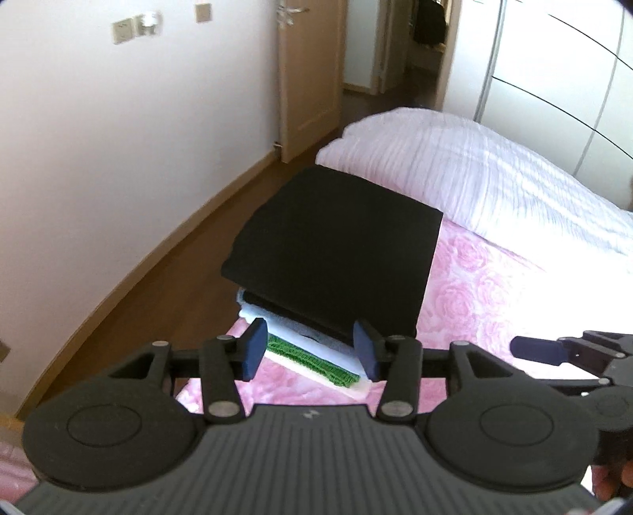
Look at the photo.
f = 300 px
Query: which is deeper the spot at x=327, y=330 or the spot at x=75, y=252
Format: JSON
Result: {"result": "spot at x=75, y=252"}
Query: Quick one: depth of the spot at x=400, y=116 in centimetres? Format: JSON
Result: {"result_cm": 99.6}
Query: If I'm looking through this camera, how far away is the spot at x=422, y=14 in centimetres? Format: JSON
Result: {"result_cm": 279.7}
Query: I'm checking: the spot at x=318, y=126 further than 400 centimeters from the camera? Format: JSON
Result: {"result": false}
